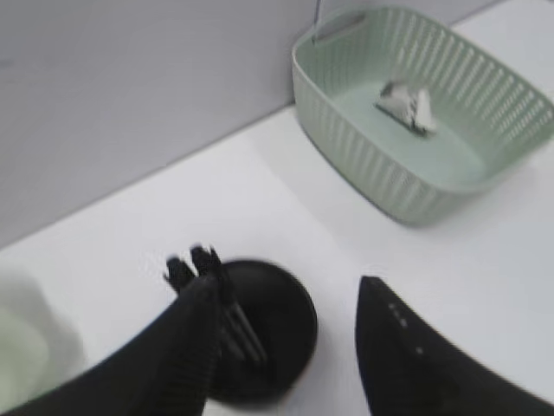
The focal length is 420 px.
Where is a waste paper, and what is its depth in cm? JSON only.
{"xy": [407, 104], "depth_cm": 43.6}
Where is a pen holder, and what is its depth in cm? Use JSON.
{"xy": [260, 329], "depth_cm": 24.6}
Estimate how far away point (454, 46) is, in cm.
40.0
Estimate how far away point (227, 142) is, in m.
0.429
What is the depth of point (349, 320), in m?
0.335
